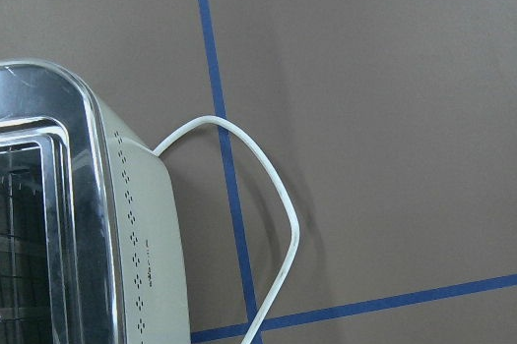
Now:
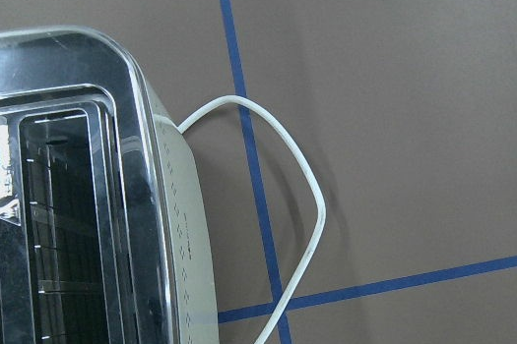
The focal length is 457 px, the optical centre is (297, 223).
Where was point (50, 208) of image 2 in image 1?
[11, 237]
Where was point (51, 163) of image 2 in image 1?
[15, 191]
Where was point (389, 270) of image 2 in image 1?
[365, 292]
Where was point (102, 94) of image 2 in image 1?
[57, 126]
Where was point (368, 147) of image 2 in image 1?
[346, 168]
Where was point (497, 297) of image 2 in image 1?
[475, 320]
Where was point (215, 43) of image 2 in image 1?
[195, 64]
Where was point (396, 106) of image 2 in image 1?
[375, 126]
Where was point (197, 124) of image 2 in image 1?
[175, 145]
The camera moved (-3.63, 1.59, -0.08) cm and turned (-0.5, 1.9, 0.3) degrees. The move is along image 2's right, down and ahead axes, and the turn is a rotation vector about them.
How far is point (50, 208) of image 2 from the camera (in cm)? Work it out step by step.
In image 1: (11, 237)
Lens distortion: small
With the camera's turn undone = (11, 237) rotated by (0.5, -1.9, -0.3) degrees = (-10, 235)
Disparity in x = -10 − 50 = -60 px
Pixels from centre = -10 − 297 = -307 px
Depth = (focal length × move right − pixels from centre × move ahead) / disparity = (457 × (-3.63) − (-307) × (-0.08)) / (-60) = (-1658.91 − 24.56) / (-60) = -1683.47 / (-60) = 28.1 cm
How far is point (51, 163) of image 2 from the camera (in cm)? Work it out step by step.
In image 1: (15, 191)
Lens distortion: small
With the camera's turn undone = (15, 191) rotated by (0.5, -1.9, -0.3) degrees = (-7, 188)
Disparity in x = -7 − 51 = -58 px
Pixels from centre = -7 − 297 = -304 px
Depth = (focal length × move right − pixels from centre × move ahead) / disparity = (457 × (-3.63) − (-304) × (-0.08)) / (-58) = (-1658.91 − 24.32) / (-58) = -1683.23 / (-58) = 29.0 cm
